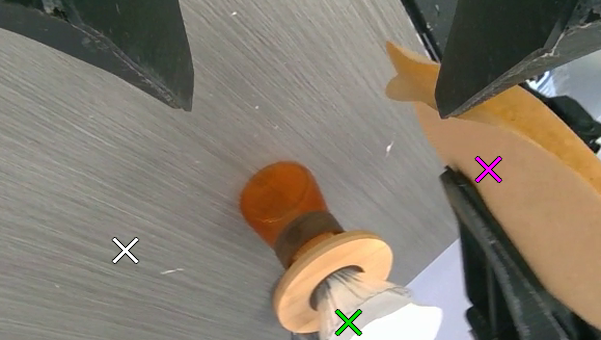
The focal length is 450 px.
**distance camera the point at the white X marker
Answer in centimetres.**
46.1cm

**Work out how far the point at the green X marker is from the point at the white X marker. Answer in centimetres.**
24.7cm

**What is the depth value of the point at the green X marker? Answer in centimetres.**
34.4cm

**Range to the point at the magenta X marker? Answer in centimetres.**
16.6cm

